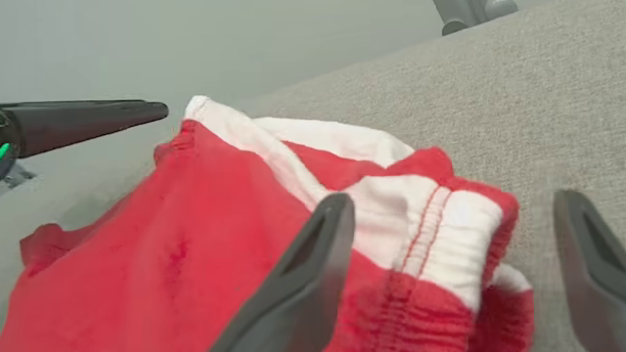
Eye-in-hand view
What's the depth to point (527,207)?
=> Around 6.6 in.
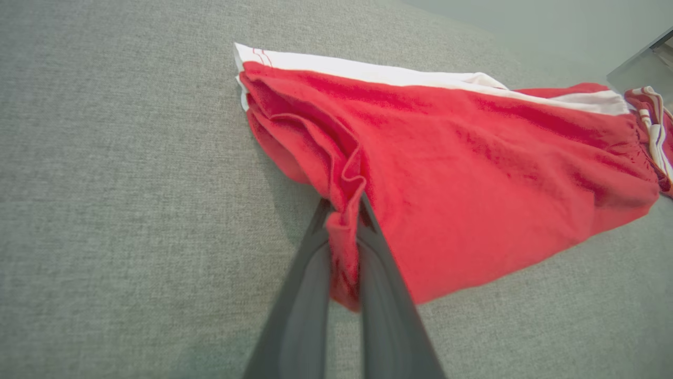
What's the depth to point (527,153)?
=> Around 7.1 in.
